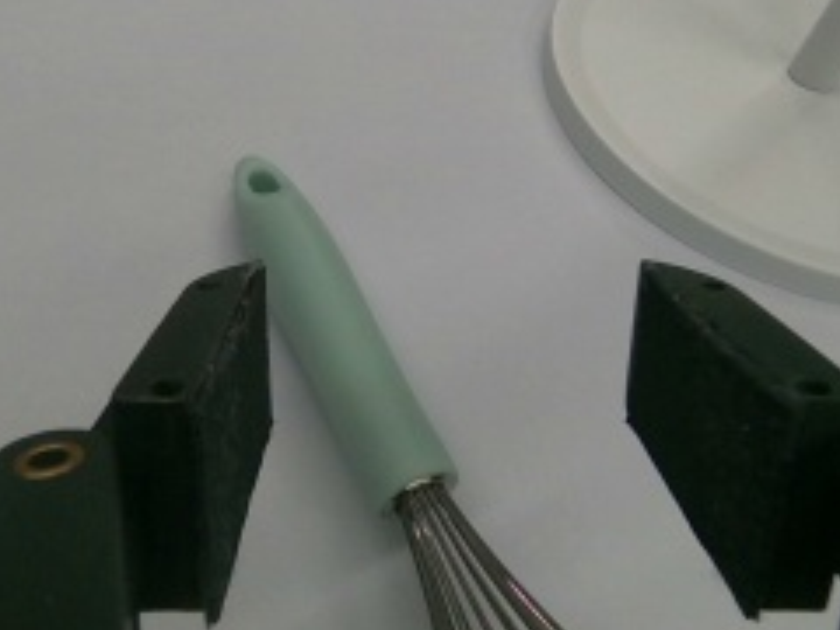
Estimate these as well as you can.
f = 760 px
The handle at 390,442 has a width of 0.021 meters.
The image puts the handle at 390,442 at a depth of 0.174 meters.
